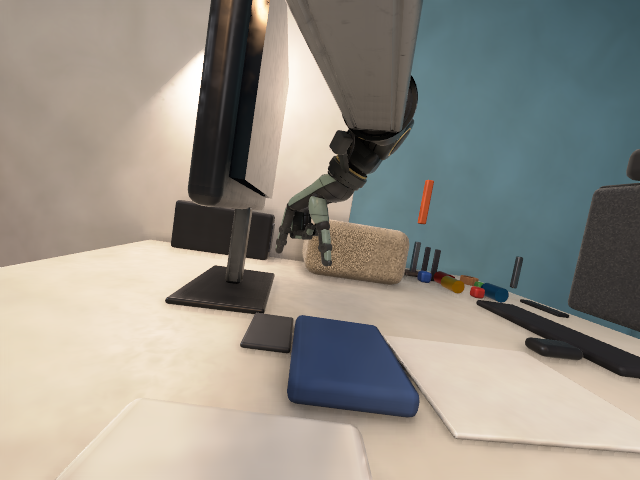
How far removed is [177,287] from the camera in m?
0.678

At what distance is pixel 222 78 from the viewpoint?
385 millimetres

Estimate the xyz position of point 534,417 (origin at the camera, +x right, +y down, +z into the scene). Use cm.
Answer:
(28.1, 23.2, 36.9)

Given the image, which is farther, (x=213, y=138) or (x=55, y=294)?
(x=55, y=294)

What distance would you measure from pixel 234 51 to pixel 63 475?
1.499ft

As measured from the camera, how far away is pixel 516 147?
5.698ft

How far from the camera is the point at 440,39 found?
162.9cm

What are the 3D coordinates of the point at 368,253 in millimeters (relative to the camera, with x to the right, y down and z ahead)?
(182, 51, 1058)

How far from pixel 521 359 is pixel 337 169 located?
0.525 metres

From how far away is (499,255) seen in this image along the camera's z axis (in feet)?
5.885

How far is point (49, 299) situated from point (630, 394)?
1.046 metres

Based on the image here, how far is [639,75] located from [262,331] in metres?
2.742

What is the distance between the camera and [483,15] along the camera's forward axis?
1.640 meters

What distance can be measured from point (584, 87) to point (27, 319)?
2680mm

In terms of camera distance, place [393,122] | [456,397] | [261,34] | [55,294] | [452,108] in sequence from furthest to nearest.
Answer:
1. [452,108]
2. [55,294]
3. [261,34]
4. [456,397]
5. [393,122]

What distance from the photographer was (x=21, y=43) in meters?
1.150

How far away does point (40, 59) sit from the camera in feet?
3.812

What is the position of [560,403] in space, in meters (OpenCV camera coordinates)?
(0.354, 0.241, 0.415)

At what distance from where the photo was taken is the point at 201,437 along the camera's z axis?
8.04 inches

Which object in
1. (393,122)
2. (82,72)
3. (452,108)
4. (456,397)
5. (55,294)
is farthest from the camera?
(452,108)

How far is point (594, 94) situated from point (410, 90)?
2290 millimetres

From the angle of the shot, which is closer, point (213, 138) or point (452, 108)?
point (213, 138)

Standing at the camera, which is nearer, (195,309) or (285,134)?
(195,309)
